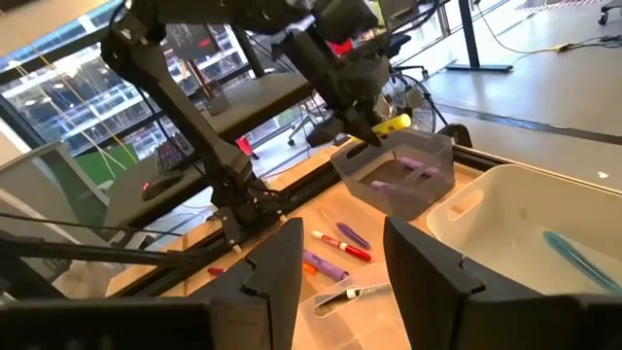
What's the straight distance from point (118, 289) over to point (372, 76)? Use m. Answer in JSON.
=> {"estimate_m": 0.656}
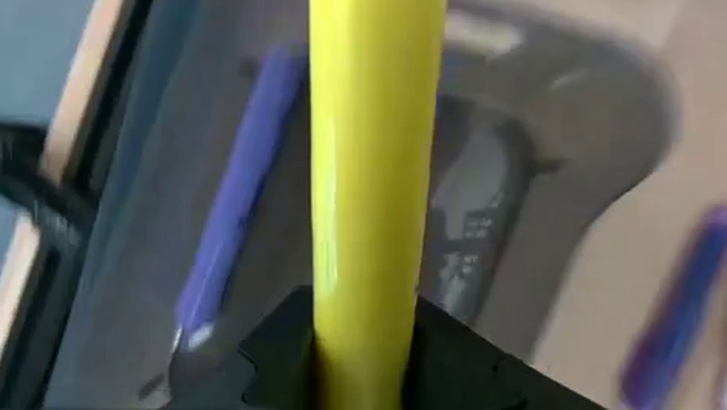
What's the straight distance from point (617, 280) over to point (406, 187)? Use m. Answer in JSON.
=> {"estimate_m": 0.169}
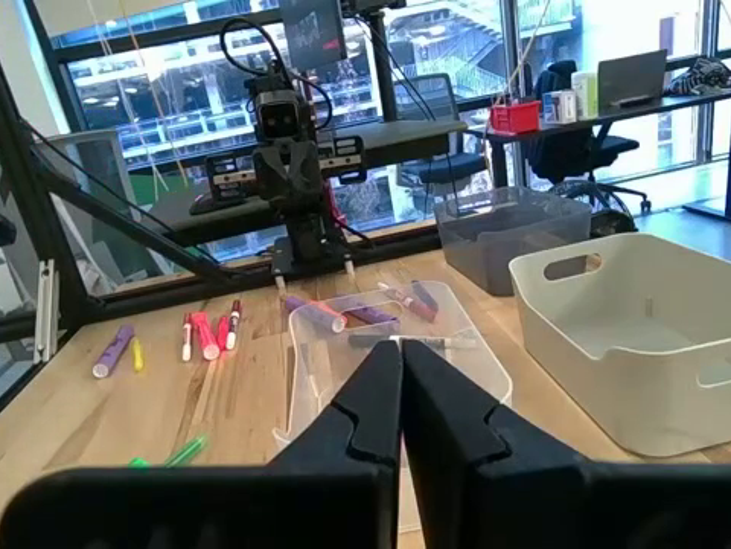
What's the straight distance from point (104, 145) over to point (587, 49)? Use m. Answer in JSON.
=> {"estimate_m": 3.331}
